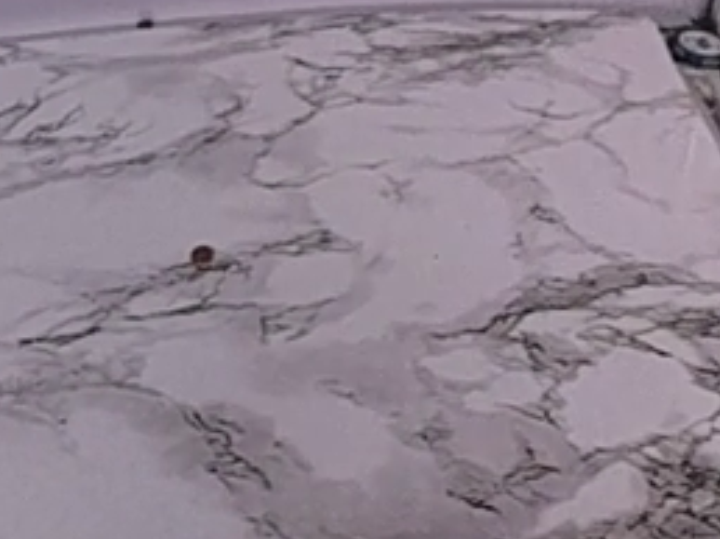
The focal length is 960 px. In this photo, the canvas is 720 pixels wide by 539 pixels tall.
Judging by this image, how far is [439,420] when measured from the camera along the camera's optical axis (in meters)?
0.311

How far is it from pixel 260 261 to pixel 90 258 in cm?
6.9

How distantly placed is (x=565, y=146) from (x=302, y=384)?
0.171 metres

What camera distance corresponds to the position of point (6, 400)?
0.318m

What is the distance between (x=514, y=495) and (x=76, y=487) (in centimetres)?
13.9

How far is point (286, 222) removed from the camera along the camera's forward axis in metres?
0.383

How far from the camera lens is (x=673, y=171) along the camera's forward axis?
40.5 cm

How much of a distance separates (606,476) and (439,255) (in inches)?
4.39

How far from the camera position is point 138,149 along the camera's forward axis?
0.423 meters

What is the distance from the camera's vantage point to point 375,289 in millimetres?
355

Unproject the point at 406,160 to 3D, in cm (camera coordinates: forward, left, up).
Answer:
(41.0, -2.0, 4.6)

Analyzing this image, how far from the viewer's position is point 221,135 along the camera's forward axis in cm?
42.7

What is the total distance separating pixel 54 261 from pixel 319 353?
118 mm

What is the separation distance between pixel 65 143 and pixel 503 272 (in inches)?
8.26

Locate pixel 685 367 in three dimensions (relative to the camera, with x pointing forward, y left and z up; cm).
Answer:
(32.6, -11.5, -3.3)

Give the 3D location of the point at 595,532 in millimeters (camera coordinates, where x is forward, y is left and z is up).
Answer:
(279, -73, -78)

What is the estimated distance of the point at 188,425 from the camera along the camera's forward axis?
1.020 feet

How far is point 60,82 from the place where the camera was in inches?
18.46
